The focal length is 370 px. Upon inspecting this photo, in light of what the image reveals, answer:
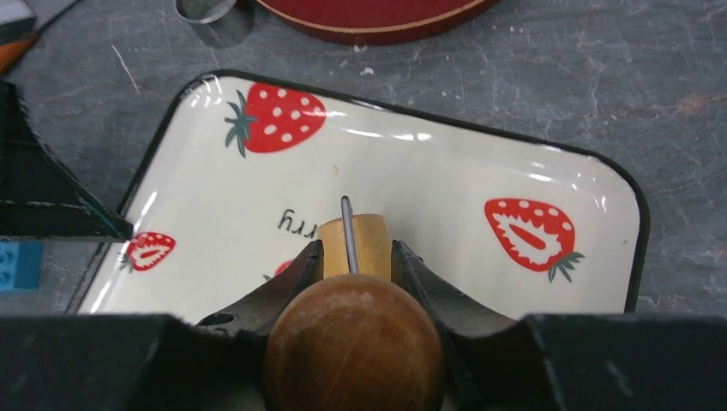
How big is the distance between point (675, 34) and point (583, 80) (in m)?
0.074

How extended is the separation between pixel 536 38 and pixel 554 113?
0.067 meters

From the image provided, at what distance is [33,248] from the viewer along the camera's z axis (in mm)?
295

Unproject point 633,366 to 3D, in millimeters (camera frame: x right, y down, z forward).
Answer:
(23, 14, 31)

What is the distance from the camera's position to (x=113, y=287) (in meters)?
0.278

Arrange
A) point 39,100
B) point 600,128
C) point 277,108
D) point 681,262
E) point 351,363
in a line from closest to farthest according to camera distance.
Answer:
point 351,363
point 681,262
point 600,128
point 277,108
point 39,100

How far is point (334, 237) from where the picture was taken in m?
0.186

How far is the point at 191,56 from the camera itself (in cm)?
33.5

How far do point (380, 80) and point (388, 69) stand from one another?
0.012 meters

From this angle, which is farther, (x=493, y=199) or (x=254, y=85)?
(x=254, y=85)

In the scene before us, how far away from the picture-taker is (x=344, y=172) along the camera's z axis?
0.904ft

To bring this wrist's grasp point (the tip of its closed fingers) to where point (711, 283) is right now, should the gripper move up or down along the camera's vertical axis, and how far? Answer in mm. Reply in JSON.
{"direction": "down", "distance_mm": 29}

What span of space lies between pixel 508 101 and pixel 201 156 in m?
0.243

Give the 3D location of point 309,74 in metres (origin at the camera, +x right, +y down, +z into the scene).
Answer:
(-0.044, -0.111, 0.309)

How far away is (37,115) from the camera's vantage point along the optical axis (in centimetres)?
34.4

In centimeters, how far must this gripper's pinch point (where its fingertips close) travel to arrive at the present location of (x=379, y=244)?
4.5

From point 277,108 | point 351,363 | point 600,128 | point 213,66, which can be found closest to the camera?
point 351,363

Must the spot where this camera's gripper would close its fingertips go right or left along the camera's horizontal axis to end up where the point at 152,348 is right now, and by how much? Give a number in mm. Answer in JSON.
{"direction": "left", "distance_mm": 17}

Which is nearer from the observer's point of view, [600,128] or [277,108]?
[600,128]

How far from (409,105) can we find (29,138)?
25.6cm

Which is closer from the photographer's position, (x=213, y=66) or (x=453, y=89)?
(x=453, y=89)

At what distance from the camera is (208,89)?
30.9cm

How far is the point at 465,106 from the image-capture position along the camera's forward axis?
0.913 ft

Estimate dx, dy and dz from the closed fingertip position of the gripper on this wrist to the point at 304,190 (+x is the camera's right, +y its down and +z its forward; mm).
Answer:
(-41, -29, 127)

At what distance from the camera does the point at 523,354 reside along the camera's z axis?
34mm

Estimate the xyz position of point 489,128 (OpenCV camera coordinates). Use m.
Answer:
(0.092, -0.056, 0.265)

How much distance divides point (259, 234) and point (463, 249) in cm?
14.6
